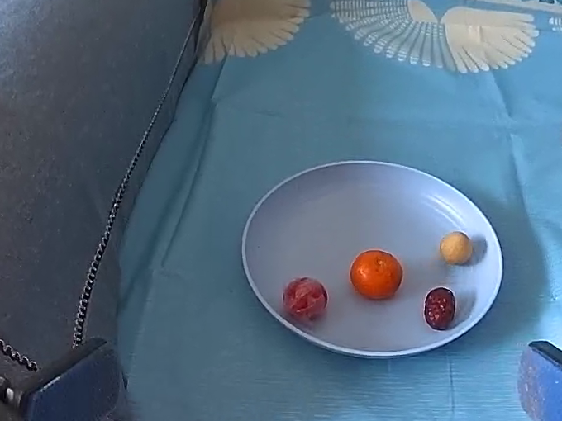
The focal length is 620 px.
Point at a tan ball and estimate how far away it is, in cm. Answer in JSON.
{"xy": [457, 247], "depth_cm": 47.0}
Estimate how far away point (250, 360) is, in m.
0.41
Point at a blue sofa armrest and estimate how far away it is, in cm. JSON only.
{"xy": [52, 59], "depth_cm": 42.6}
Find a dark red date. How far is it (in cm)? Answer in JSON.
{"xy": [438, 307], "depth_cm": 43.1}
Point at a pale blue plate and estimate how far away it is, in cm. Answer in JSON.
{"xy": [308, 191], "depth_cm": 51.9}
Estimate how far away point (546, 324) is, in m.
0.44
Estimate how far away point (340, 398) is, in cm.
39.6
